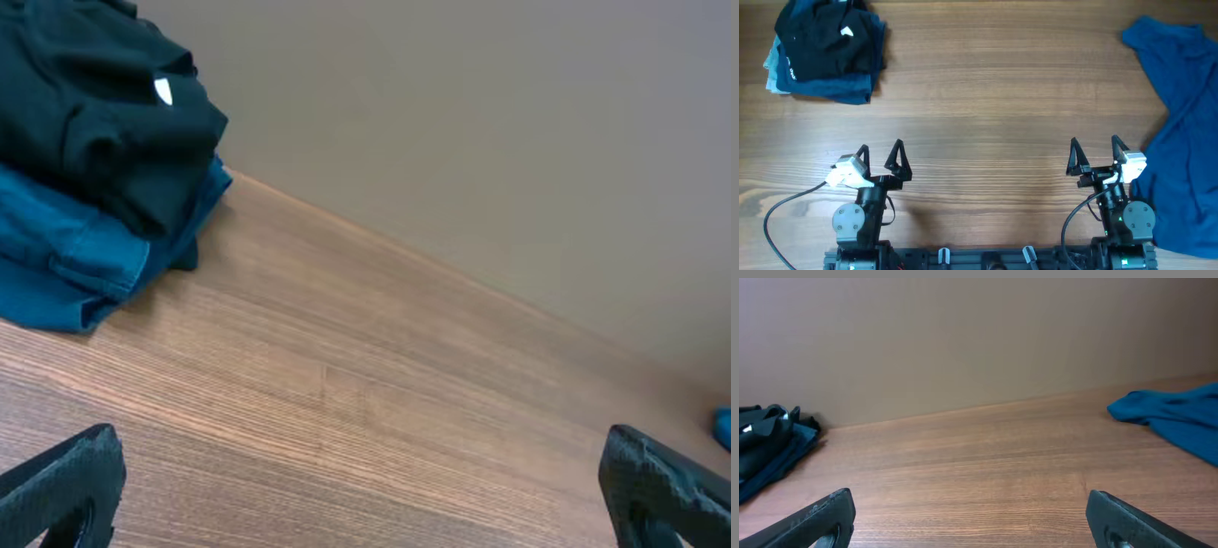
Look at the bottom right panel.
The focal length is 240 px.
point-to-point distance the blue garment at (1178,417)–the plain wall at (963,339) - 436 millimetres
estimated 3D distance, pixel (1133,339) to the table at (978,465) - 434 millimetres
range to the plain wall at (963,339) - 562 millimetres
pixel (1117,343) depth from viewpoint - 533 millimetres
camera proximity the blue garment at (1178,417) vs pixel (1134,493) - pixel (1134,493)
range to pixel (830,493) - 446 millimetres
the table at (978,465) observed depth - 425 millimetres
